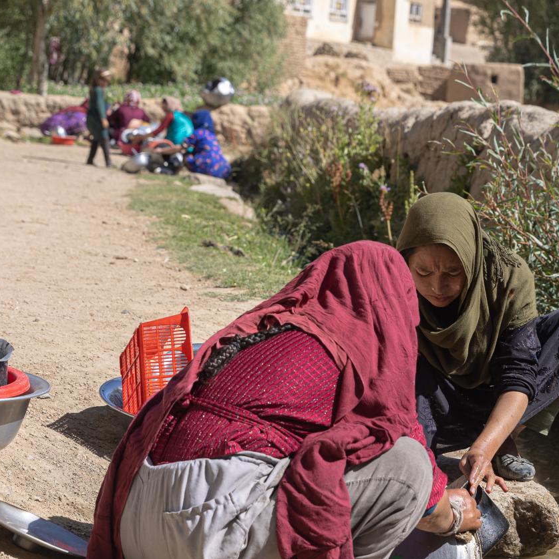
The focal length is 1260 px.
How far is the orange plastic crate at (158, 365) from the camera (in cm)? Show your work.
Endpoints: (186, 306), (128, 412)
Real size ≈ 43.7 cm
Size in the image = √((186 − 128)² + (412 − 306)²) = 121 px
Distance from the camera = focal length × real size ÷ size in the image = 1260 × 43.7 ÷ 121 = 455.1 cm
